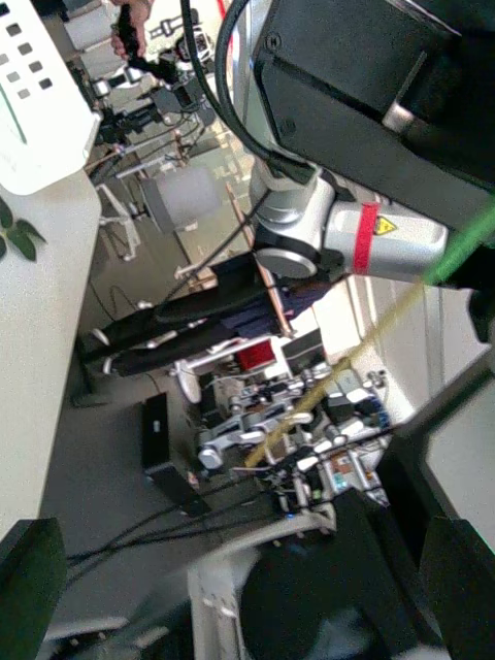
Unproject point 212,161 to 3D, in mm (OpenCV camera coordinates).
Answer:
(-359, -1878, 4478)

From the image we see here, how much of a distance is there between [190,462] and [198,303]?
3.676 feet

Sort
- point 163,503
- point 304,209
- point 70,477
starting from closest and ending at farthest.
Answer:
point 304,209 → point 70,477 → point 163,503

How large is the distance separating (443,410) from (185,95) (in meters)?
1.059

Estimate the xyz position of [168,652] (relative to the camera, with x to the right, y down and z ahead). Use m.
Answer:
(-0.089, 0.375, 0.464)

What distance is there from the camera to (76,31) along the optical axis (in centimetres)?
418.9

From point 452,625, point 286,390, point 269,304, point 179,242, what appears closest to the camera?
point 452,625

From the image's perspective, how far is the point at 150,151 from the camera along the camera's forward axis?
14.031 ft

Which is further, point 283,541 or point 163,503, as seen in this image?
point 163,503

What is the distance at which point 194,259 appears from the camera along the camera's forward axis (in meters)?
5.046

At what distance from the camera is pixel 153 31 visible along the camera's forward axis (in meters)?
3.721

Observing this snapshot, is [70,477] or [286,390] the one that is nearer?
[70,477]

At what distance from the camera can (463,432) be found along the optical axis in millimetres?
344

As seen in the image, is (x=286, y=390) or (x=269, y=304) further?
(x=286, y=390)

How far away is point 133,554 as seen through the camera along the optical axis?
1.912 meters

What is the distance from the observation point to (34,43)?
0.623m

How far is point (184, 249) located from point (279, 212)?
4674mm

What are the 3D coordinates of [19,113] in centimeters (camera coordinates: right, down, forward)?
(-37.2, -35.7, 65.8)

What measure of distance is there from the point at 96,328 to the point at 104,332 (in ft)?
0.280

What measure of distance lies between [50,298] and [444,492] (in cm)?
51.4

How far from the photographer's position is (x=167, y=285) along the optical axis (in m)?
4.447

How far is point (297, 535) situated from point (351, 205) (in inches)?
14.92

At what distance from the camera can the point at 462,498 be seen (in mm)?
322
